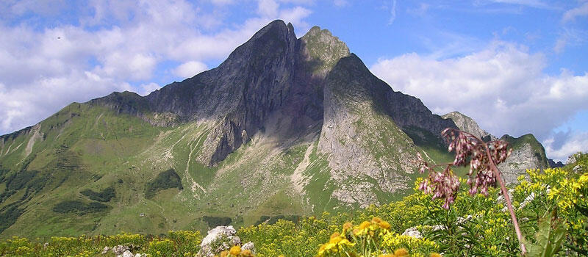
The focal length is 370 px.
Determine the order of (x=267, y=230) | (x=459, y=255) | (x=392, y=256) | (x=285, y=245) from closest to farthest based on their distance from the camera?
(x=392, y=256) → (x=459, y=255) → (x=285, y=245) → (x=267, y=230)

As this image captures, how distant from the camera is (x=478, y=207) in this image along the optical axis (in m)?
10.3

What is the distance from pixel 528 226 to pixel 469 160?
534 cm

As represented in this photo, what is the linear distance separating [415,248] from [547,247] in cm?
613

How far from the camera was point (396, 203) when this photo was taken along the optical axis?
1703 inches

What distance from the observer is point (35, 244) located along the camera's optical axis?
5572cm

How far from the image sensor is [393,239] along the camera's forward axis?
9.87 meters

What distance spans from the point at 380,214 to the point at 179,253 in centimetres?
2648

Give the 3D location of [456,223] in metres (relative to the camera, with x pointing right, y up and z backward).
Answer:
(4.56, -2.68, -10.30)

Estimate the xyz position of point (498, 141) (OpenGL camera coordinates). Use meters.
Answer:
(3.23, -0.20, -5.77)

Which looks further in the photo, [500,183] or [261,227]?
[261,227]

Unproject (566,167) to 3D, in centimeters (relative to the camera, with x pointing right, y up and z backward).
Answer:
(3043, -439, -4091)

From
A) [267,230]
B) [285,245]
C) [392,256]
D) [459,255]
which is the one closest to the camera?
[392,256]

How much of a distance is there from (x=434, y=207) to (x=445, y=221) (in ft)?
1.50

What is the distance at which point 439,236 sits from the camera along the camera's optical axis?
30.3ft

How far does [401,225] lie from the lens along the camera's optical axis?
3494 centimetres

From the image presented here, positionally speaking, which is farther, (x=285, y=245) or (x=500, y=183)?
(x=285, y=245)

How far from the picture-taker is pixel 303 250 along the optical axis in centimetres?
3384

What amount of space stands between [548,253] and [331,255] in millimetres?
2667

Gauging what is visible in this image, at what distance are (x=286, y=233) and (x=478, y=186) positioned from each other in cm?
4513

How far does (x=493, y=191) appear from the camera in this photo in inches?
495

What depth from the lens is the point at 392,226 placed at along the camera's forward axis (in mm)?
35906

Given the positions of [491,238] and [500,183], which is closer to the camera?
[500,183]
